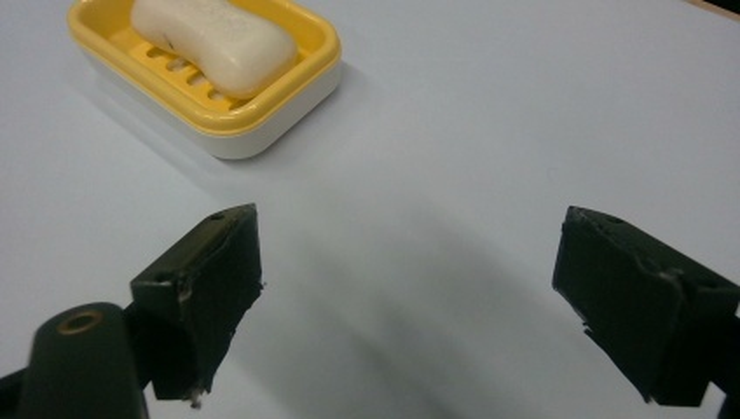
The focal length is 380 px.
- What is the distance between the camera and the dish located at (262, 112)?
- 17.5 centimeters.
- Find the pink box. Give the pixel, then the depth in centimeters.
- Not visible.
